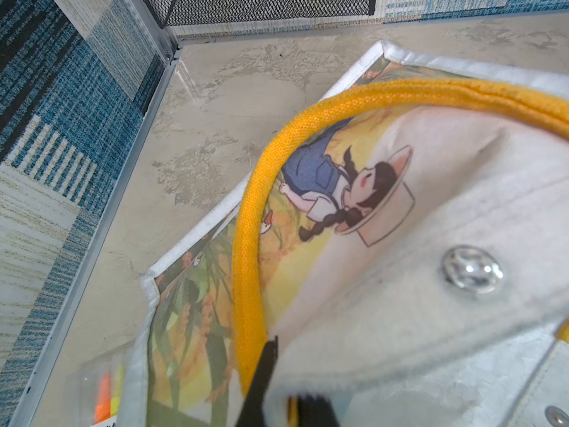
<question>What distance separates the point at (279, 64) from the camera? Tell me briefly.</question>
<answer>Around 460 millimeters.</answer>
<question>How far is the point at (84, 191) from where the picture was taken? Tell me briefly.</question>
<answer>Roughly 414 millimeters from the viewpoint.</answer>
<question>The point at (44, 366) or the point at (108, 81): which one is farther away from the camera? Answer in a sentence.</question>
<answer>The point at (108, 81) sits farther back.</answer>
<question>Report the depth value at the point at (97, 148). Tell me briefly.</question>
<answer>Estimated at 434 millimeters.</answer>
